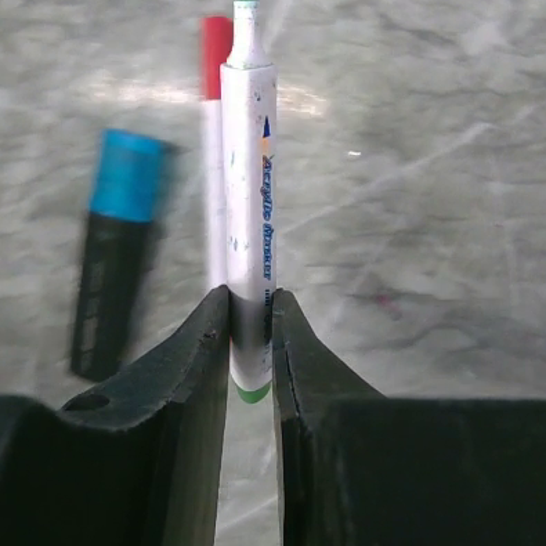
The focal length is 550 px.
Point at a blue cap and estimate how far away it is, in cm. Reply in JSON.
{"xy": [129, 170], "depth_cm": 20.6}
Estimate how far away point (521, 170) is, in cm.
18.3
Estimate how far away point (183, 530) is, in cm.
7.3
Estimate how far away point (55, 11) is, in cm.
22.4
